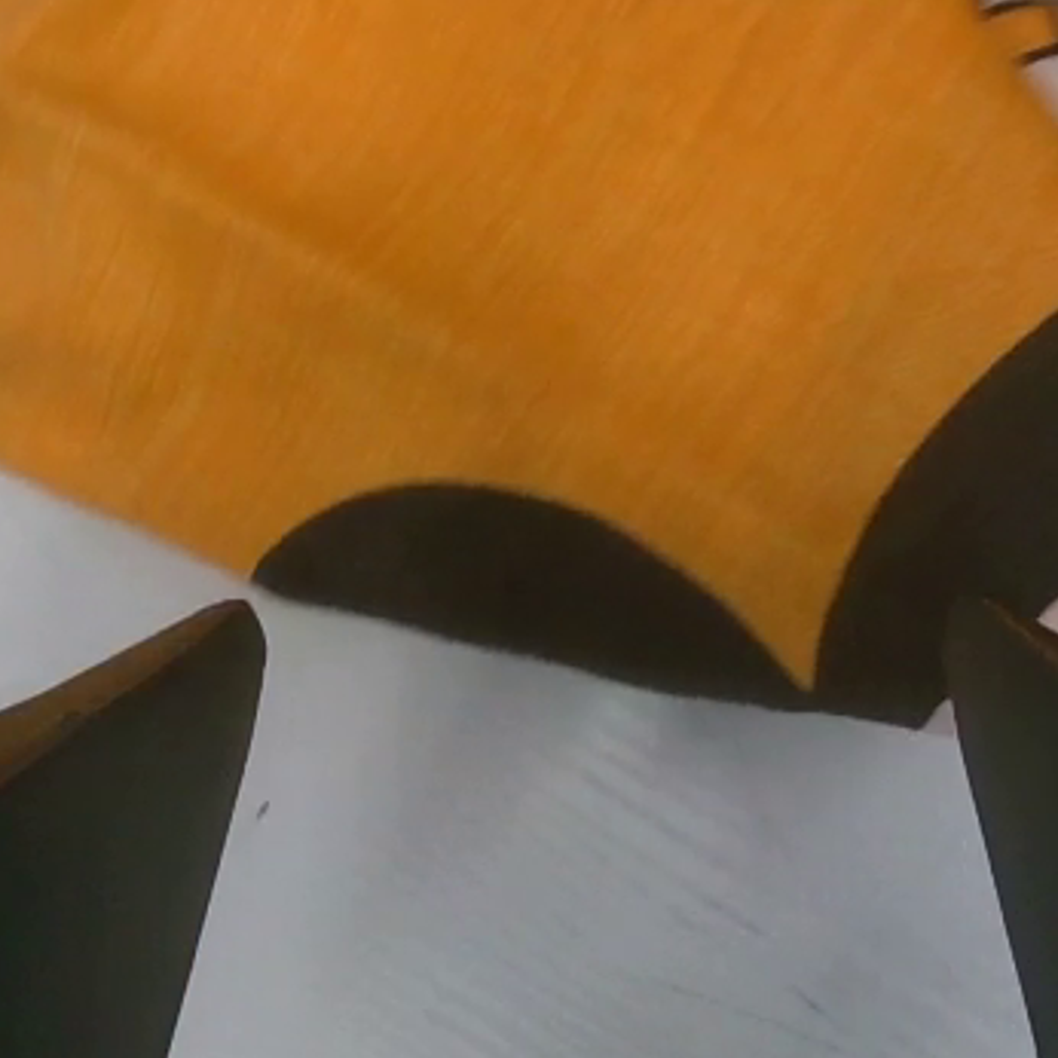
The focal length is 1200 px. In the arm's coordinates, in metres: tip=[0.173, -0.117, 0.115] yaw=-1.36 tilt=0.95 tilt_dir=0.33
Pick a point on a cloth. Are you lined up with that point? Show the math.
Cloth: pixel (389, 139)
Spot straight below the gripper: (655, 607)
Error right in the image ≈ -0.049 m
Error up in the image ≈ 0.087 m
Image right, in the arm's axes = (cos(yaw), sin(yaw)) = (cos(-1.36), sin(-1.36)) = (0.209, -0.978)
Image up, in the arm's axes = (-sin(yaw), cos(yaw)) = (0.978, 0.209)
Move = error right × image right + error up × image up = -0.049 × (0.209, -0.978) + 0.087 × (0.978, 0.209) = (0.075, 0.066) m
Goal = tip + move = (0.173, -0.117) + (0.075, 0.066) = (0.248, -0.051) m
Distance to move = √(0.075² + 0.066²) = 0.100 m
Lined up (within 0.02 m)? 0.100 ≥ 0.02, so no
